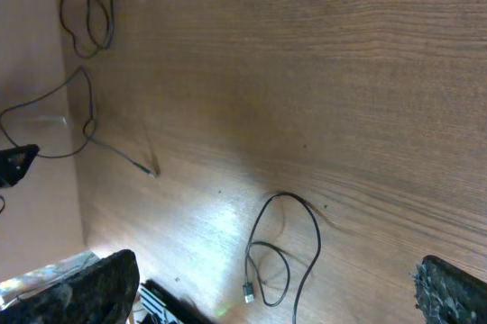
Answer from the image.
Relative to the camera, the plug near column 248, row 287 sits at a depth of 45.8 centimetres.
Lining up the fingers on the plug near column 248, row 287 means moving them 5.2 centimetres to the left and 29.9 centimetres down.
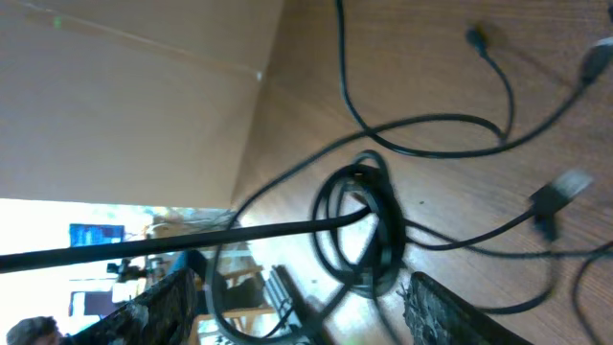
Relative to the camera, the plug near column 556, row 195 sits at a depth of 25.5 centimetres.
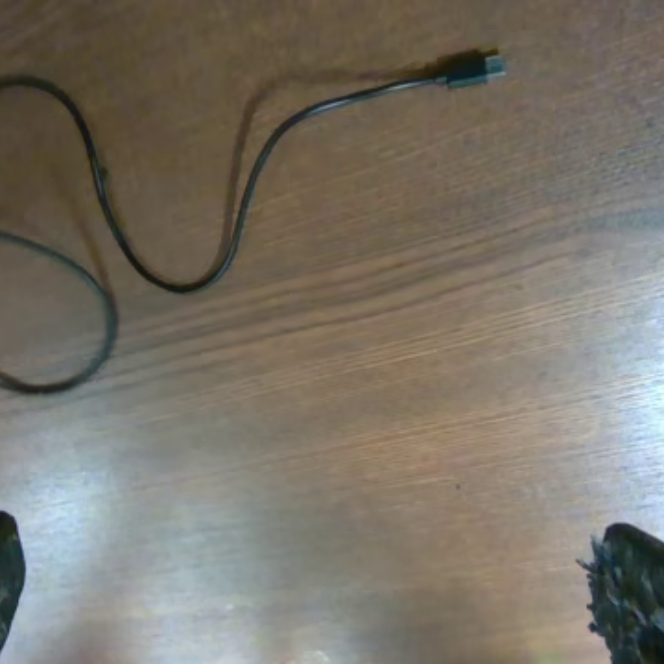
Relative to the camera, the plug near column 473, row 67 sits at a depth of 24.3 centimetres.
